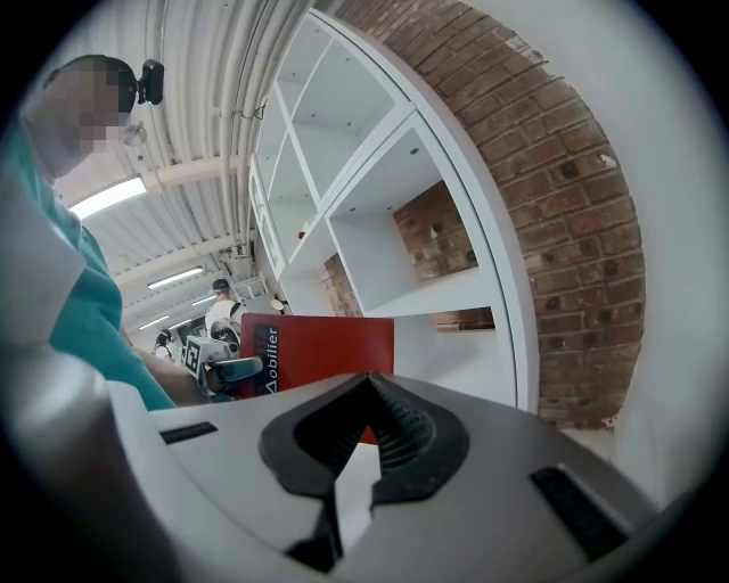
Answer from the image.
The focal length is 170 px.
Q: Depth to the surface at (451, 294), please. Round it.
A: 27 cm
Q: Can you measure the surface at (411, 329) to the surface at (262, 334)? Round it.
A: 36 cm
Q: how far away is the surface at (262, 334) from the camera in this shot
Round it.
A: 23 cm
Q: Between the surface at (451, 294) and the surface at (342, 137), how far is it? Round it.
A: 55 cm
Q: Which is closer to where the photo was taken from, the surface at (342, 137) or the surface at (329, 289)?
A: the surface at (342, 137)
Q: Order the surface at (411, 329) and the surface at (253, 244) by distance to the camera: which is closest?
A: the surface at (411, 329)
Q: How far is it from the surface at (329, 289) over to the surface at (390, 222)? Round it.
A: 78 cm
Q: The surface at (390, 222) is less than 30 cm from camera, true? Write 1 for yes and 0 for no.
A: 0
